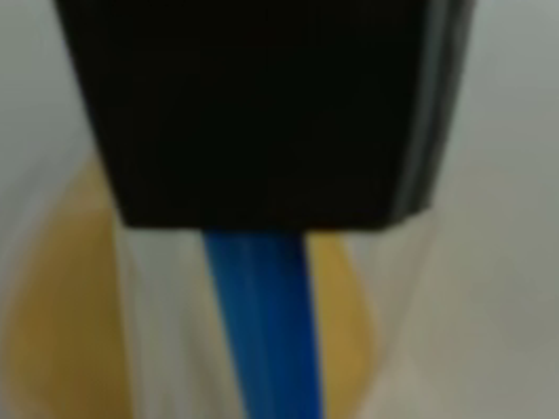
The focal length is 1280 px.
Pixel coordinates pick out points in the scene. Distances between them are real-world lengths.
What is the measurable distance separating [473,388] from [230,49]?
190mm

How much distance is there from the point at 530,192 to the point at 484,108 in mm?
24

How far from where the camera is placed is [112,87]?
0.091 metres

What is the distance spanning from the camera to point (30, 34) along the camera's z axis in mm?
364

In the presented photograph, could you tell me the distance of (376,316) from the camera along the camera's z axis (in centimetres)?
28.2

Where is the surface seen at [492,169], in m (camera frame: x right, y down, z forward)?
(0.047, -0.009, 0.279)

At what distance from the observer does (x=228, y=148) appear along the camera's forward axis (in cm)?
9.3

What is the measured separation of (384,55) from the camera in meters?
0.087

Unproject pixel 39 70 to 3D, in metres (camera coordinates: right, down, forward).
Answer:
(-0.066, -0.038, 0.358)

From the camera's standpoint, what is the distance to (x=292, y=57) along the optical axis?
0.088m

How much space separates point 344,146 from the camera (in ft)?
0.297

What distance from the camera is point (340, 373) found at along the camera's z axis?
275 millimetres

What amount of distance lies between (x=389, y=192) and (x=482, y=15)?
20.8 cm

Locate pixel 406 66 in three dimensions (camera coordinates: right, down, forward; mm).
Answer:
(9, -10, 87)

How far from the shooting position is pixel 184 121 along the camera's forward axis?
0.301ft
